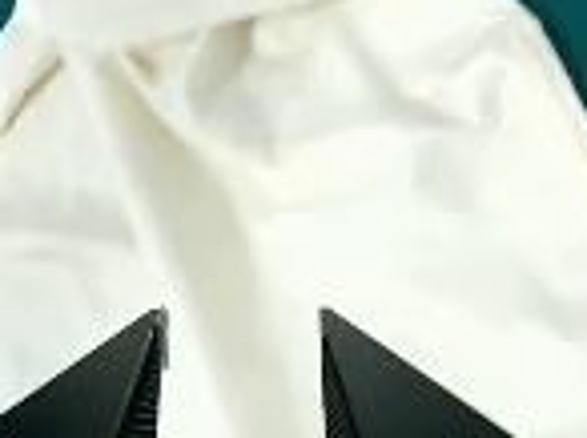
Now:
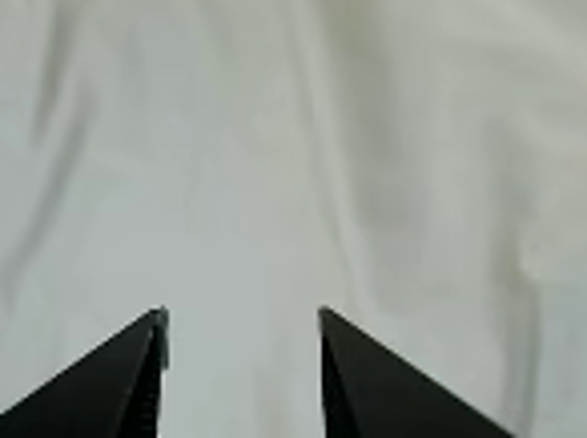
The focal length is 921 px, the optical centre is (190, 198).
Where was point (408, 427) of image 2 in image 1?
on the gripper
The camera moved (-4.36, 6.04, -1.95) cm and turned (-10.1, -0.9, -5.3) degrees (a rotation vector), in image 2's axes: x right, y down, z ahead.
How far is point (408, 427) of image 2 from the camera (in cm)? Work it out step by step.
In image 1: it moves with the camera, so can't triangulate
Depth ≈ 11.6 cm
